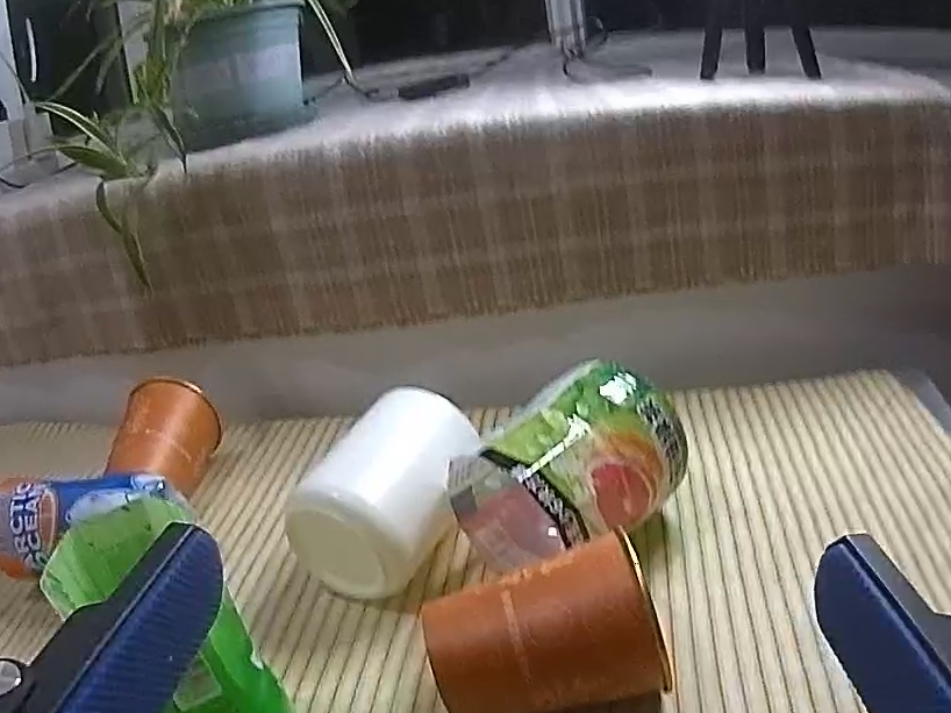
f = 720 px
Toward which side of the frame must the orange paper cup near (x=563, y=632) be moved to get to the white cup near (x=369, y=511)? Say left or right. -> Left
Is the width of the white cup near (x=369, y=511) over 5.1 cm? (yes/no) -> Yes
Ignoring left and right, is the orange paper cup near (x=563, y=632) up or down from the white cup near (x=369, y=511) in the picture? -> Down
